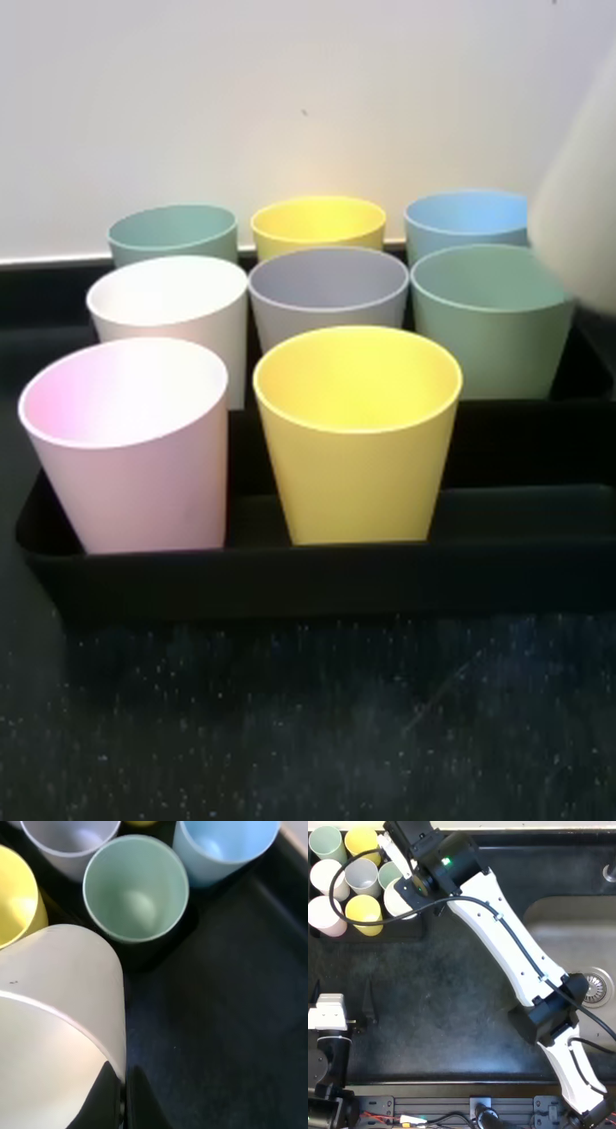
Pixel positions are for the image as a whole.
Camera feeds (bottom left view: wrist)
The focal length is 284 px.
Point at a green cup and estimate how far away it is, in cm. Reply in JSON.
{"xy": [136, 898], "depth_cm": 25.8}
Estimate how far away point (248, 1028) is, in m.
0.287
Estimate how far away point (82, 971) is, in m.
0.106
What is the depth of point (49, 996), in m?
0.079
